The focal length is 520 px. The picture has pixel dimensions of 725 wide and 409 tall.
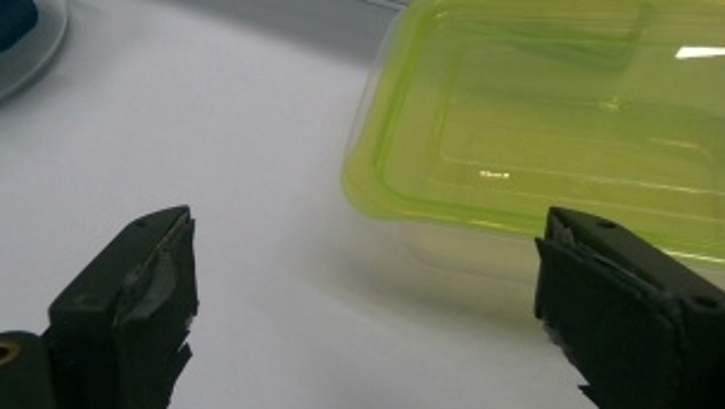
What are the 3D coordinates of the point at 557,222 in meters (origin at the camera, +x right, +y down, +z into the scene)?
(0.037, 0.003, 0.100)

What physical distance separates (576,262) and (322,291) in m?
0.123

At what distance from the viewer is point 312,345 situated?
0.188 meters

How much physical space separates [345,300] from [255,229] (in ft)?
0.172

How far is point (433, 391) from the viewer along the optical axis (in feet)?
0.574

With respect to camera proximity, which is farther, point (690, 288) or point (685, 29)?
point (685, 29)

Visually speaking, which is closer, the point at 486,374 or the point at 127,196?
the point at 486,374

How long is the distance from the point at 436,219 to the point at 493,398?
0.065 meters

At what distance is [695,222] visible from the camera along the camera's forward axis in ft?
0.642

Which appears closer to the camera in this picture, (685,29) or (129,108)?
(685,29)

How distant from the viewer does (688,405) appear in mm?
73

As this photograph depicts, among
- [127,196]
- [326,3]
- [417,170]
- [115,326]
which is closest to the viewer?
[115,326]

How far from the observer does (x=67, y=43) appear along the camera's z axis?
31.5 cm

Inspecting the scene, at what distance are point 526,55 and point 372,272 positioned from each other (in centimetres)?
13.2

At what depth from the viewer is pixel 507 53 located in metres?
0.255

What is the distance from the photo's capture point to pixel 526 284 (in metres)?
0.192

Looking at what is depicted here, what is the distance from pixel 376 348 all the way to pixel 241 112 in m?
0.140

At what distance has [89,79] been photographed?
29.2 centimetres

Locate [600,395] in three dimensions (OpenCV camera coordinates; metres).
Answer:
(0.038, 0.031, 0.086)

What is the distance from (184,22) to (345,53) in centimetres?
11.1

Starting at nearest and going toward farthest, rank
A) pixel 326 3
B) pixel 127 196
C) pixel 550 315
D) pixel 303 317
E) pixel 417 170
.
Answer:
pixel 550 315 < pixel 417 170 < pixel 303 317 < pixel 127 196 < pixel 326 3

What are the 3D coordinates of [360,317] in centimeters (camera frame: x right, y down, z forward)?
(-0.1, 4.2, 19.2)

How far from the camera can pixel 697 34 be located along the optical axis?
191 millimetres
